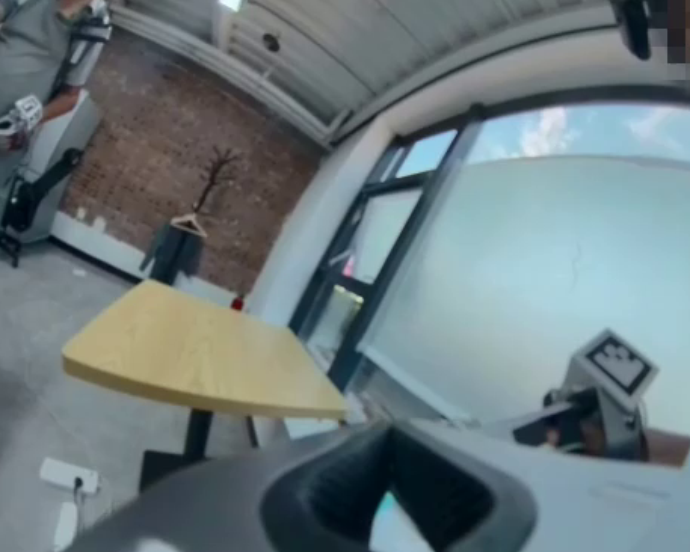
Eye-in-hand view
How much greater is the camera distance to the spot at (317,266) than to the spot at (277,424)? Reply in plain English.

The spot at (317,266) is 45.0 in farther back.

distance from camera to the spot at (512,322)? Reply in plain English.

Roughly 25.9 in.

Checking: how far is the spot at (538,157) from my camera right now? Reply in plain English.

It's about 32.1 in away.

Which of the spot at (361,410) and the spot at (396,509) is the camera farther from? Reply in plain English.

The spot at (361,410) is more distant.

What is the depth value of the spot at (437,239)? Reply in plain English.

That's 45.9 in.

In three-dimensional space, how far apart are the spot at (512,322) and the spot at (361,410)? Reply in plain English.

Somewhere around 37.0 in.

How far is it from the spot at (396,509) over to the spot at (538,157)? Reply in plain English.

The distance is about 63.5 in.

